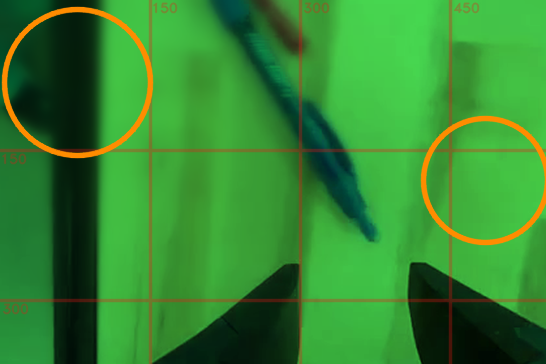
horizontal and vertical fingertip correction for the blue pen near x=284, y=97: Left 24 millimetres, up 39 millimetres.
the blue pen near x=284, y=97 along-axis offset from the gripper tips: 71 millimetres.
